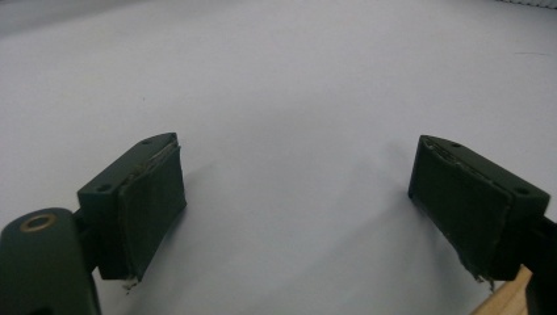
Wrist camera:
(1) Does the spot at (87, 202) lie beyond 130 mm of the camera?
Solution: No.
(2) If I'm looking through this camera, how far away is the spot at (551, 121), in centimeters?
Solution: 12.7 cm.
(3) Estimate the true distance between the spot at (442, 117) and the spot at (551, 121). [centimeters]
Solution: 4.9 cm.
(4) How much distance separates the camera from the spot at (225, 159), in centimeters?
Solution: 11.2 cm.
